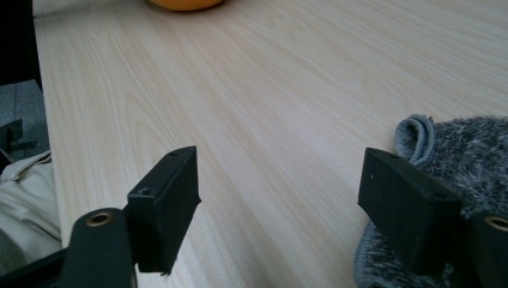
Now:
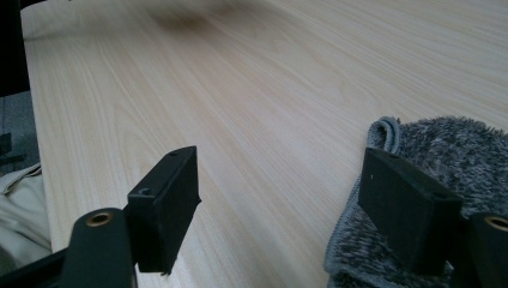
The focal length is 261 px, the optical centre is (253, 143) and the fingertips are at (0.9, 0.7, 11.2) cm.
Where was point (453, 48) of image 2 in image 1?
[487, 42]
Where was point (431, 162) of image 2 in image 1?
[469, 166]
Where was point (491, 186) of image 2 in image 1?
out of view
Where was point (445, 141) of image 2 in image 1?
[484, 142]
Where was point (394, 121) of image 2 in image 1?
[427, 120]
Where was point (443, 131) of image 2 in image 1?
[482, 132]
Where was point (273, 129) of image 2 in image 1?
[292, 124]
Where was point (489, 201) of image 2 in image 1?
out of view
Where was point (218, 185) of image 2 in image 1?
[234, 182]
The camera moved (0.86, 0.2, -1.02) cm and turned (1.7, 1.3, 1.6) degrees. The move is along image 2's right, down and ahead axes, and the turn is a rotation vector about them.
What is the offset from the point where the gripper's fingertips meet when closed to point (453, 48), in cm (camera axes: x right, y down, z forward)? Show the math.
Same point in image 1: (487, 42)
Lens distortion: small
With the camera's turn undone = (487, 42) rotated by (-1.7, -1.3, -1.6) degrees = (471, 46)
Disparity in x = 471 − 453 = 18 px
Pixels from centre = 471 − 253 = 218 px
Depth = (focal length × move right − pixels from centre × move ahead) ÷ disparity = (261 × 0.86 − 218 × (-1.02)) ÷ 18 = (224.46 − (-222.36)) ÷ 18 = 446.82 ÷ 18 = 24.8 cm
Right of the camera ≈ 19.2 cm
Down from the camera ≈ -9.1 cm
From the fingertips = (right, down, depth) − fingertips = (19.2, -9.1, 24.8) − (0.9, 0.7, 11.2) = (18.3, -9.8, 13.6) cm
Between the fingers? no
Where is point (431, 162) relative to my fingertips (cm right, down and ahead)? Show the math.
Same point in image 1: (469, 166)
Lens distortion: small
With the camera's turn undone = (469, 166) rotated by (-1.7, -1.3, -1.6) degrees = (460, 167)
Disparity in x = 460 − 431 = 29 px
Pixels from centre = 460 − 253 = 207 px
Depth = (focal length × move right − pixels from centre × move ahead) ÷ disparity = (261 × 0.86 − 207 × (-1.02)) ÷ 29 = (224.46 − (-211.14)) ÷ 29 = 435.6 ÷ 29 = 15.0 cm
Right of the camera = (x − centre x) × depth ÷ focal length = (431 − 253) × 15.0 ÷ 261 = 10.2 cm
Down from the camera = (y − centre y) × depth ÷ focal length = (162 − 143) × 15.0 ÷ 261 = 1.1 cm
From the fingertips = (right, down, depth) − fingertips = (10.2, 1.1, 15.0) − (0.9, 0.7, 11.2) = (9.3, 0.4, 3.8) cm
Between the fingers? no
